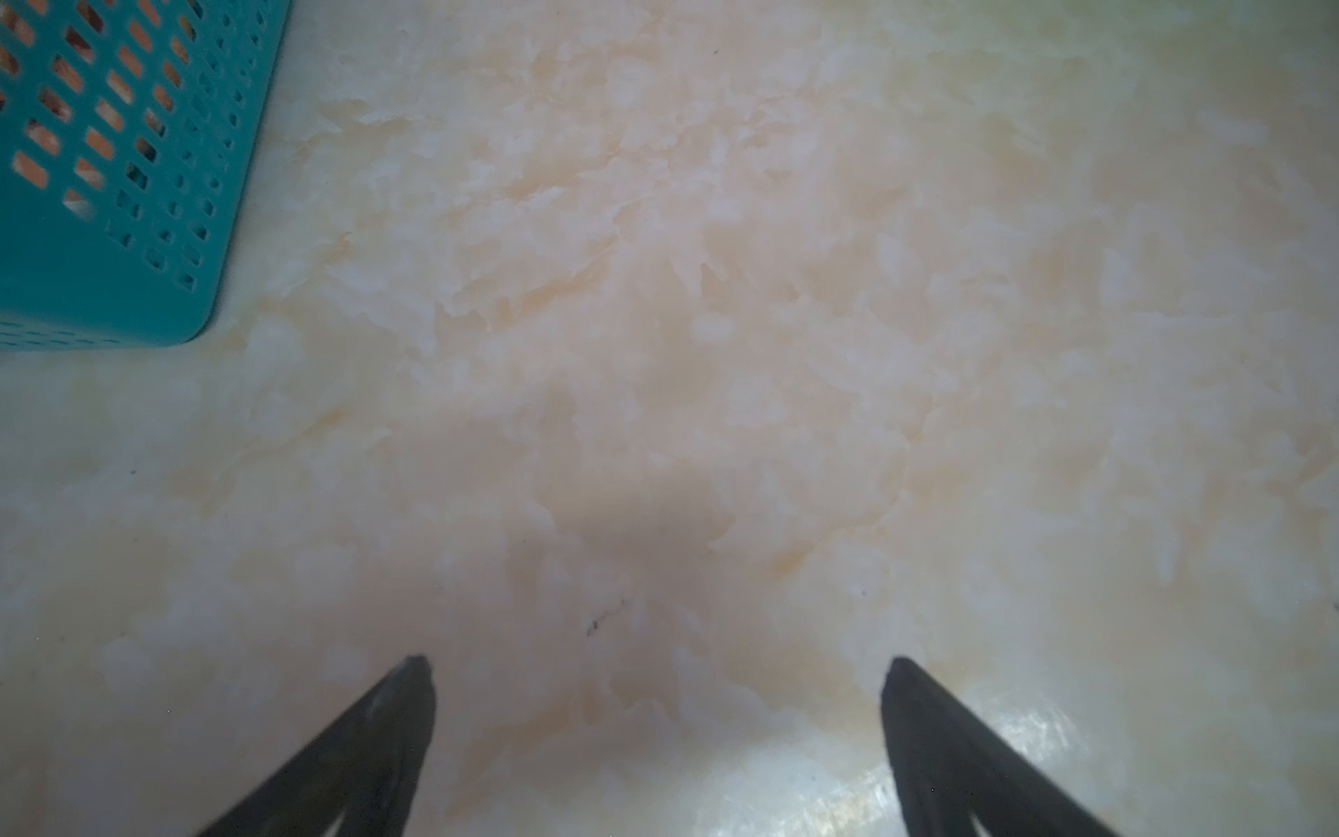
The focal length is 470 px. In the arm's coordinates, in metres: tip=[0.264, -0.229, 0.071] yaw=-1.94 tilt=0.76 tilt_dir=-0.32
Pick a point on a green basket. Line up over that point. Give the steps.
Green basket: at (132, 82)
Spot straight below the gripper: (660, 638)
Offset right in the picture ~ -0.174 m
Offset up in the picture ~ 0.169 m
Picture right, in the arm's axes = (cos(yaw), sin(yaw)) = (cos(-1.94), sin(-1.94)) = (-0.361, -0.933)
Picture up, in the arm's axes = (-sin(yaw), cos(yaw)) = (0.933, -0.361)
Move = offset right * picture right + offset up * picture up = -0.174 * (-0.361, -0.933) + 0.169 * (0.933, -0.361) = (0.220, 0.101) m
Goal = tip + move = (0.264, -0.229) + (0.220, 0.101) = (0.484, -0.128) m
Distance to move = sqrt(0.220**2 + 0.101**2) = 0.242 m
Lined up to begin with (within 0.02 m)? 0.242 >= 0.02, so no
